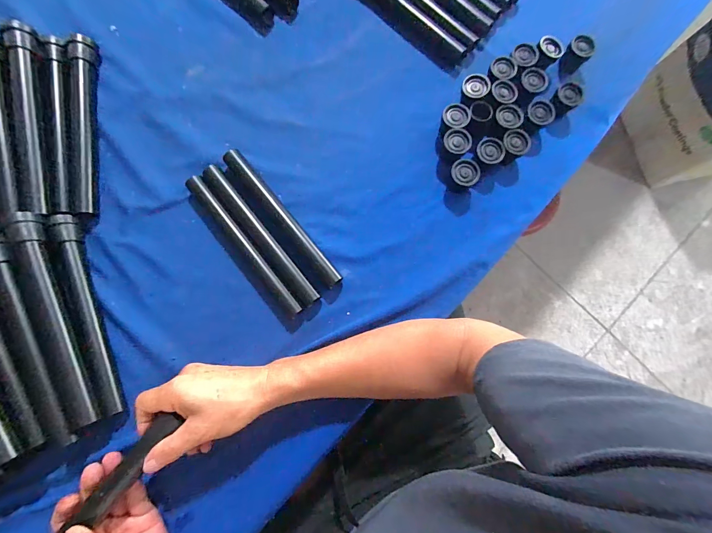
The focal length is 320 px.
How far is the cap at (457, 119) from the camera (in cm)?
42.7
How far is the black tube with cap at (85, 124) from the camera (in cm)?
42.6
